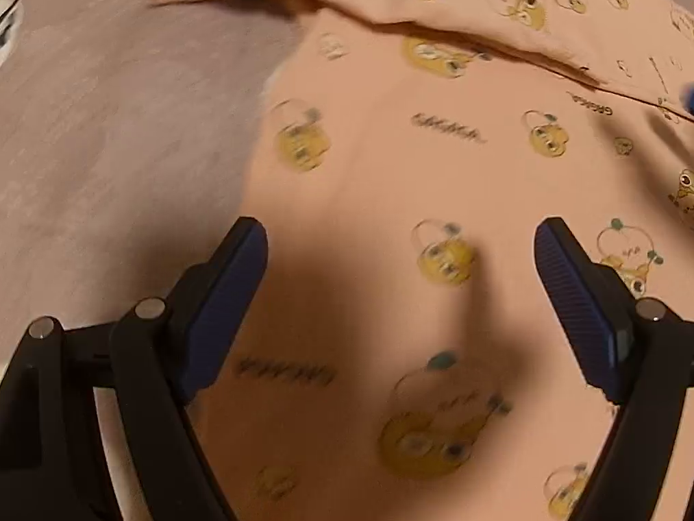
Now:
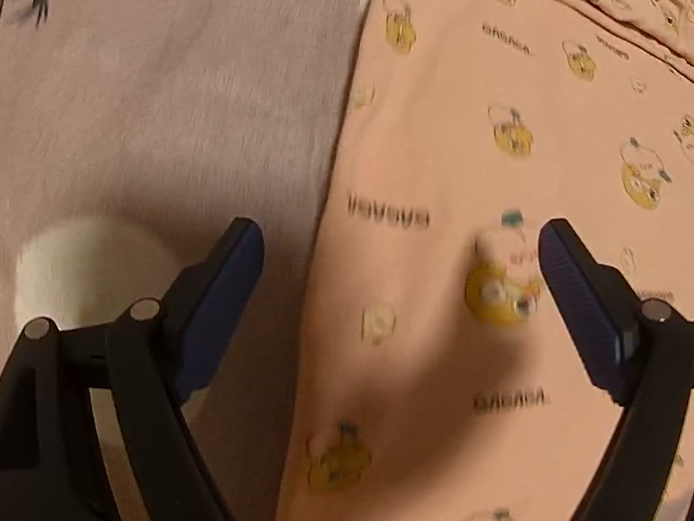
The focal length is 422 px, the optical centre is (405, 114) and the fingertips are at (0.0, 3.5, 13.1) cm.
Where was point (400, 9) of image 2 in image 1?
[301, 119]
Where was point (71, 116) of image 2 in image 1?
out of view
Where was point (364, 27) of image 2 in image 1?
[254, 148]
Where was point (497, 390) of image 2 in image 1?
out of view
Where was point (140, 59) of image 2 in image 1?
[40, 195]
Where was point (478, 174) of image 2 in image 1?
[398, 314]
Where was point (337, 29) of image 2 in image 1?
[233, 147]
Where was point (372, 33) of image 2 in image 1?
[263, 155]
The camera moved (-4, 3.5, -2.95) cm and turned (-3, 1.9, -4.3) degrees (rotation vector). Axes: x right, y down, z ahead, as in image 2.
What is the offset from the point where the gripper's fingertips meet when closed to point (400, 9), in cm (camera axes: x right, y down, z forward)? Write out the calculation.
Match in image 1: (301, 119)
Lens distortion: small
Corrected for the turn = (301, 119) rotated by (3, -1.9, 4.3) degrees = (287, 88)
Disparity in x = 287 - 400 = -113 px
Pixels from centre = 287 - 405 = -118 px
Depth = (focal length * move right - pixels from centre * move ahead) / disparity = (422 * (-4) - (-118) * (-2.95)) / (-113) = (-1688 - 348.1) / (-113) = -2036.1 / (-113) = 18.0 cm
Right of the camera = (x - centre x) * depth / focal length = (400 - 405) * 18.0 / 422 = -0.2 cm
Down from the camera = (y - centre y) * depth / focal length = (9 - 114) * 18.0 / 422 = -4.5 cm
From the fingertips = (right, down, depth) - fingertips = (-0.2, -4.5, 18.0) - (0.0, 3.5, 13.1) = (-0.2, -8.0, 4.9) cm
Between the fingers? no
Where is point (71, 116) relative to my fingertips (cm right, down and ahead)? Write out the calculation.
Match in image 1: out of view, so can't triangulate
Depth ~ 11.1 cm
Right of the camera ~ -11.5 cm
Down from the camera ~ 0.1 cm
From the fingertips = (right, down, depth) - fingertips = (-11.5, 0.1, 11.1) - (0.0, 3.5, 13.1) = (-11.5, -3.4, -2.0) cm
Between the fingers? no
